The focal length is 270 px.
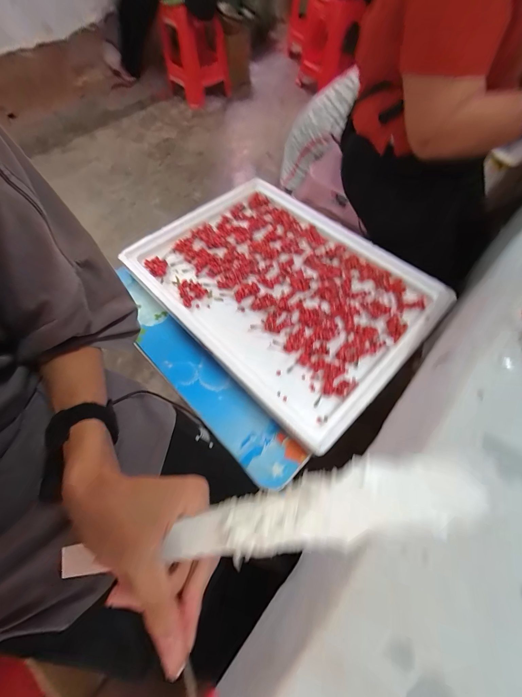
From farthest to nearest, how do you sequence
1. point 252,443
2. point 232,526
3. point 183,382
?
point 183,382 → point 252,443 → point 232,526

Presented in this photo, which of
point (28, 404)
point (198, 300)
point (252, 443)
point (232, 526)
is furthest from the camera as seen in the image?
point (198, 300)

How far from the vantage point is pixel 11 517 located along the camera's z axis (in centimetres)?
28.3

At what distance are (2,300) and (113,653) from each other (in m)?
0.387

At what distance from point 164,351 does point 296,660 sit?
482 mm

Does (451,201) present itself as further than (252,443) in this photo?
Yes

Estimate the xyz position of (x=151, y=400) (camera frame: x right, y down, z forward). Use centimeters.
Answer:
(-17.5, 8.3, 42.5)

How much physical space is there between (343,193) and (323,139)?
755 mm

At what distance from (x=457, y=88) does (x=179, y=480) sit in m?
0.746

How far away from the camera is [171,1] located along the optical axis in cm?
165.4

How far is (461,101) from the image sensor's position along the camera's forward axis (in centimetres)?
49.1

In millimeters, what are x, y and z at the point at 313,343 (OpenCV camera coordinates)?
(100, -10, 508)

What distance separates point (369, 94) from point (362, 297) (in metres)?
0.483

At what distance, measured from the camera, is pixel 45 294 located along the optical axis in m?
0.229

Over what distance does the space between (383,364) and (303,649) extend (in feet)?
1.311

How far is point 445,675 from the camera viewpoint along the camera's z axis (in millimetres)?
197

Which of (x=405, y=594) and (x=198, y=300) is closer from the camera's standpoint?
(x=405, y=594)

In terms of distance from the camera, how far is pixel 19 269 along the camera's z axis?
208mm

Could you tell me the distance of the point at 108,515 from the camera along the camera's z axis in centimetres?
18.7

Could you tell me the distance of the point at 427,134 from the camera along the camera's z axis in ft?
1.952

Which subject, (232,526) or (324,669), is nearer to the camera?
(232,526)

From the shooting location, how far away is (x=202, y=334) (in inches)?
20.02

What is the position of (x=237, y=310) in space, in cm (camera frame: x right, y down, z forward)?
(-5.1, -8.1, 56.9)
